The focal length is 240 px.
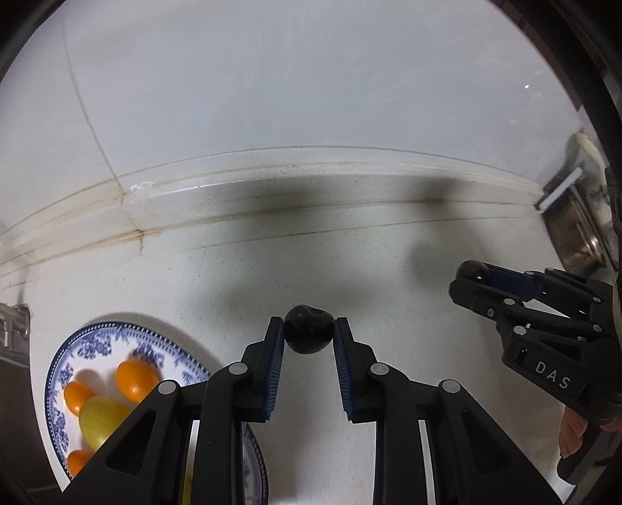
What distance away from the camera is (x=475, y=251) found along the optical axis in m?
0.247

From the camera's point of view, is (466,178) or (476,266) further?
(466,178)

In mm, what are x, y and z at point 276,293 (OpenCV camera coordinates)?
(-25, 24, 188)

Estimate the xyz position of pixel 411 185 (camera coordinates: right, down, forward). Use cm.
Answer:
(11.1, -8.4, 23.2)

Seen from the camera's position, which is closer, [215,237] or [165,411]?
[165,411]

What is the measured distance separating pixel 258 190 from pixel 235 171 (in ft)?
0.088

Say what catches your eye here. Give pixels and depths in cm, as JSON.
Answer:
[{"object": "dark fruit", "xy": [309, 329], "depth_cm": 10.9}]

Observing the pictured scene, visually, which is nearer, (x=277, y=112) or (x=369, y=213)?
(x=277, y=112)

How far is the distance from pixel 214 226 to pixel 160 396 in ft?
0.564

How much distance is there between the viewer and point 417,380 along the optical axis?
17.0 centimetres

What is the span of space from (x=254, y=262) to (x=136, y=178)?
5.04 inches

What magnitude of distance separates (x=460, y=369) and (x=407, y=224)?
16.2 centimetres

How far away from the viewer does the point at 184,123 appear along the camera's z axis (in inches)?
5.02

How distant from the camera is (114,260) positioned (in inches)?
6.83

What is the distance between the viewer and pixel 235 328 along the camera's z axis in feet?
0.558

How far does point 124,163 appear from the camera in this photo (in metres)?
0.133

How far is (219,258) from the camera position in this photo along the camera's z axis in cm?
19.3

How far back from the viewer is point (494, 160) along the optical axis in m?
0.230
